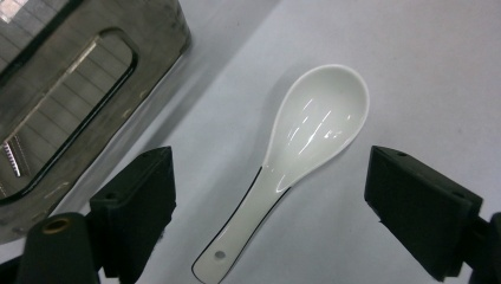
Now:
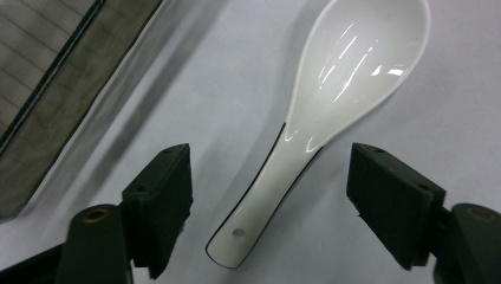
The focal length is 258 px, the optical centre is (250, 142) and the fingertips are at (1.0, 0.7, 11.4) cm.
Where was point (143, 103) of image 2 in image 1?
[149, 143]
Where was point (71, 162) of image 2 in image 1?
[83, 190]
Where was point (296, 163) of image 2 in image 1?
[268, 199]
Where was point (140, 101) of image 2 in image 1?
[147, 141]
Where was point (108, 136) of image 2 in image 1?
[116, 169]
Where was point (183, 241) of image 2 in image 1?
[173, 261]
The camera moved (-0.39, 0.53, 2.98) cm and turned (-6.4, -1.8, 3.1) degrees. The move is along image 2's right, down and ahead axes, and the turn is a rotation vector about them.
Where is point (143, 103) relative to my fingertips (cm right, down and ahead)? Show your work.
Same point in image 1: (149, 143)
Lens distortion: small, but the point shifts too little to triangulate reliably
Estimated depth ≈ 11.9 cm
Right of the camera = (x − centre x) × depth / focal length = (143 − 250) × 11.9 / 258 = -4.9 cm
Down from the camera = (y − centre y) × depth / focal length = (103 − 142) × 11.9 / 258 = -1.8 cm
From the fingertips = (right, down, depth) − fingertips = (-4.9, -1.8, 11.9) − (1.0, 0.7, 11.4) = (-5.9, -2.5, 0.5) cm
Between the fingers? no
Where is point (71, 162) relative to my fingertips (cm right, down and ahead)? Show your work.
Same point in image 1: (83, 190)
Lens distortion: small
Without the rotation = (83, 190) rotated by (6.4, 1.8, -3.1) degrees = (99, 168)
Disparity in x = 99 − 71 = 28 px
Pixels from centre = 99 − 250 = -151 px
Depth = (focal length × move right − pixels from centre × move ahead) / disparity = (258 × (-0.39) − (-151) × 2.98) / 28 = (-100.62 − (-449.98)) / 28 = 349.36 / 28 = 12.5 cm
Right of the camera = (x − centre x) × depth / focal length = (71 − 250) × 12.5 / 258 = -8.7 cm
Down from the camera = (y − centre y) × depth / focal length = (162 − 142) × 12.5 / 258 = 1.0 cm
From the fingertips = (right, down, depth) − fingertips = (-8.7, 1.0, 12.5) − (1.0, 0.7, 11.4) = (-9.7, 0.3, 1.1) cm
Between the fingers? no
